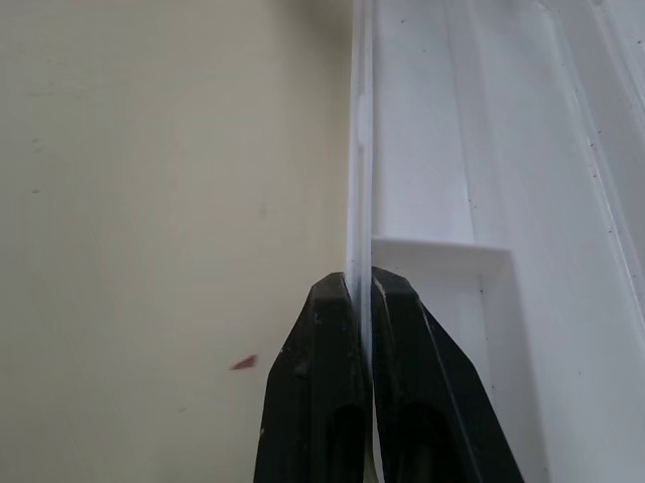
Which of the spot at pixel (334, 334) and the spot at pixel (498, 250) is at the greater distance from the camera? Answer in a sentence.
From the camera's viewpoint, the farther of the spot at pixel (334, 334) and the spot at pixel (498, 250) is the spot at pixel (498, 250).
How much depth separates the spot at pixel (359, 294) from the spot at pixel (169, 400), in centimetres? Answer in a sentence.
Seen from the camera, the spot at pixel (169, 400) lies further off than the spot at pixel (359, 294) by about 2.3 centimetres.
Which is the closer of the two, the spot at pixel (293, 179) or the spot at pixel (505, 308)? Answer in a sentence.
Between the spot at pixel (293, 179) and the spot at pixel (505, 308), the one more in the foreground is the spot at pixel (505, 308).
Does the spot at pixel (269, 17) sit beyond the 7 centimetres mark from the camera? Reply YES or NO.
YES
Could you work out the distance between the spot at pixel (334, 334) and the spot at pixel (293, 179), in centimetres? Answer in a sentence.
The actual distance between the spot at pixel (334, 334) and the spot at pixel (293, 179) is close to 7.7 centimetres.
